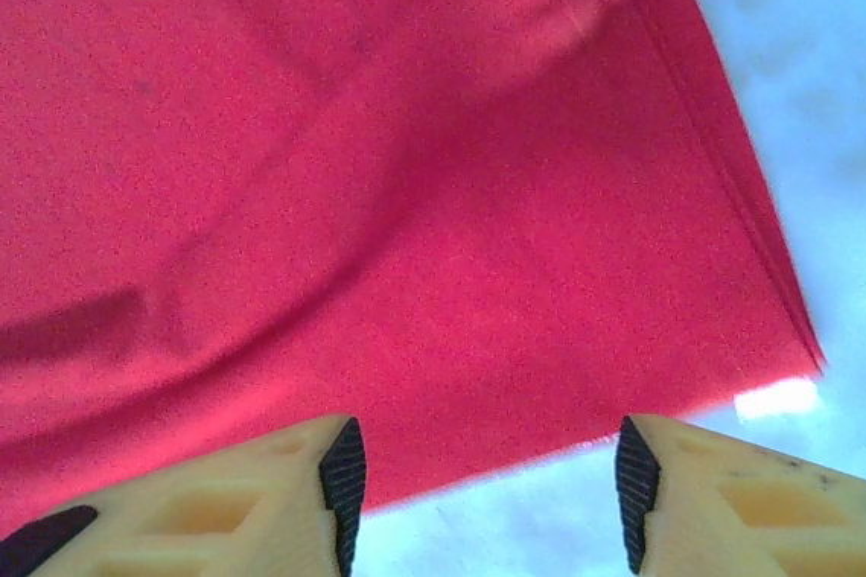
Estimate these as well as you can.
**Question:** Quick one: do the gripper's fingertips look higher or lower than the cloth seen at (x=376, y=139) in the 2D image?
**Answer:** lower

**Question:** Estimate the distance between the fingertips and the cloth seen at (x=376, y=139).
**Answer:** about 8.6 cm

